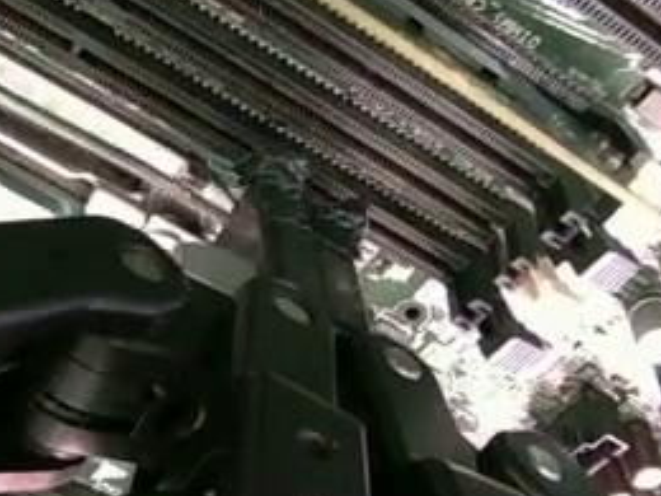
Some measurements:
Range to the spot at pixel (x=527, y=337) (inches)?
Approximately 6.2 in
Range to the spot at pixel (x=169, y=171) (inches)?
Approximately 6.3 in
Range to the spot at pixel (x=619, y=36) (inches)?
Approximately 5.5 in
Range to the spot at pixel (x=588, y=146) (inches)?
Approximately 5.7 in
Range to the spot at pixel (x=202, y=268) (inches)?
Approximately 5.1 in
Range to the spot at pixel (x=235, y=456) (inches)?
Approximately 3.4 in
